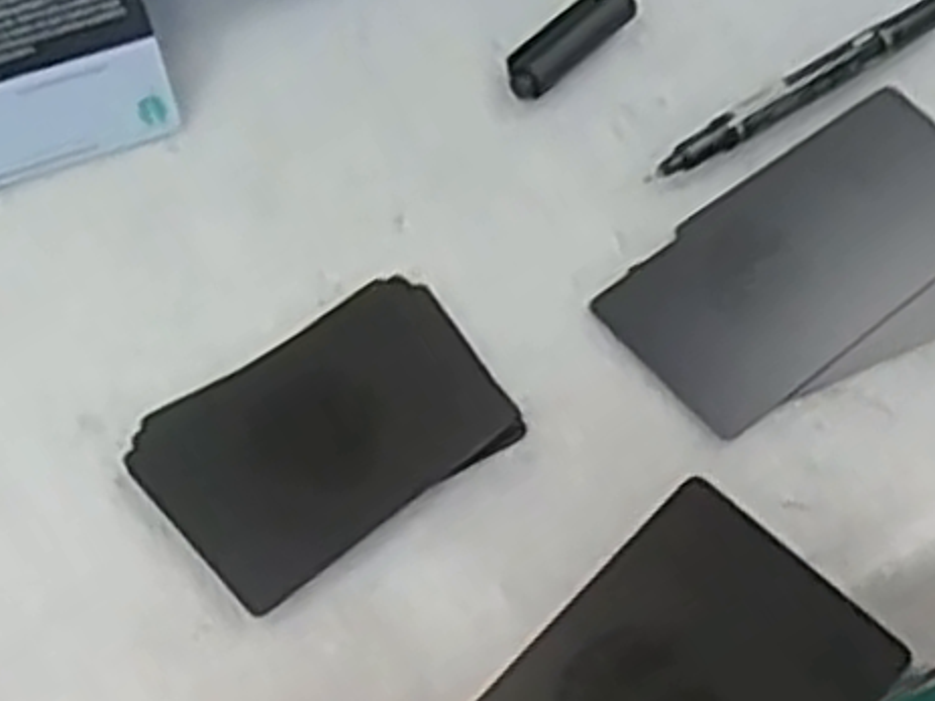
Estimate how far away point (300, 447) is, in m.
0.351
